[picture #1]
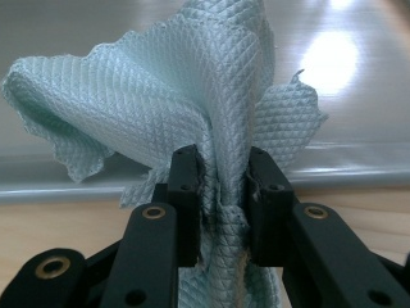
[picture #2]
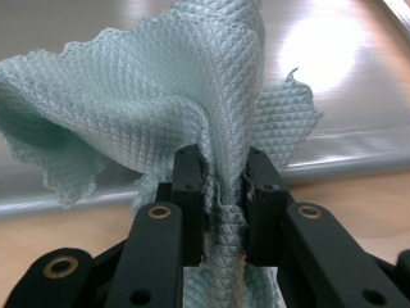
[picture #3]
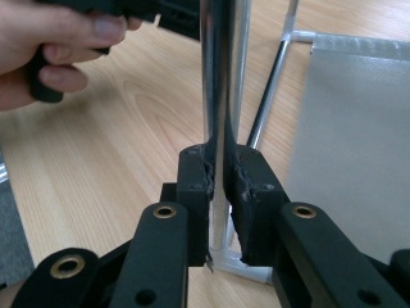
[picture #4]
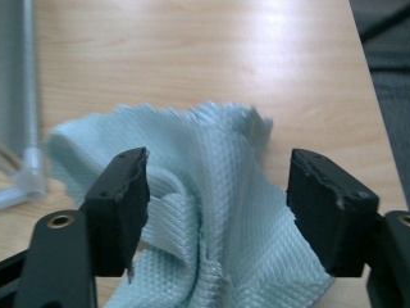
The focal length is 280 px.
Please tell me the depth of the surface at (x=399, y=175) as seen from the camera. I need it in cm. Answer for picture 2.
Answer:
13.3 cm.
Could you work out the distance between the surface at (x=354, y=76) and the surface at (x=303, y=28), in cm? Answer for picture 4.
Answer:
roughly 7.3 cm
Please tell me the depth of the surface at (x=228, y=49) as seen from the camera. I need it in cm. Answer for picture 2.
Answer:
It's 8.3 cm away.
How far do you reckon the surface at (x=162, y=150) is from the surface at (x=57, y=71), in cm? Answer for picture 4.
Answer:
About 17.6 cm.
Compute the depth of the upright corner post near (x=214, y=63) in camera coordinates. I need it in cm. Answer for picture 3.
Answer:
Approximately 6.8 cm.
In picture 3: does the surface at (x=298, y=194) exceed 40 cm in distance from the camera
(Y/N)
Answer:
N.
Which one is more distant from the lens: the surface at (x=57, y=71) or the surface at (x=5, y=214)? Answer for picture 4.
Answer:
Looks like the surface at (x=57, y=71).
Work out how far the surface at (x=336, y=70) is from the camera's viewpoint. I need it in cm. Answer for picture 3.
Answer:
Around 27.2 cm.
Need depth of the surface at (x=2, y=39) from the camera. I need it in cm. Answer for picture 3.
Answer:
Depth: 16.1 cm.
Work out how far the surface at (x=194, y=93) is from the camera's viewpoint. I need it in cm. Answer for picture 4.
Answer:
Estimated at 21.8 cm.
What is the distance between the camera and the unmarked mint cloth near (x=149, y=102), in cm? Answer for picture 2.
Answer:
That's 9.5 cm.
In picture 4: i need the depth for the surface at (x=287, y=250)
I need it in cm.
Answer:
It's roughly 11.8 cm from the lens.
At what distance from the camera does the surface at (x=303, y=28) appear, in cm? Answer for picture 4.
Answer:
It's about 26.2 cm away.
